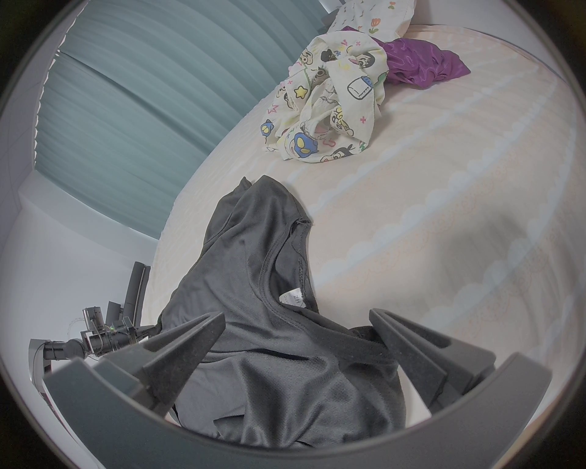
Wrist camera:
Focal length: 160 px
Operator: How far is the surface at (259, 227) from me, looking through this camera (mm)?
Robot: 218 millimetres
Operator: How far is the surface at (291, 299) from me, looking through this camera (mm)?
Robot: 153 millimetres
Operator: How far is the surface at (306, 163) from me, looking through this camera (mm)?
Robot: 232 millimetres
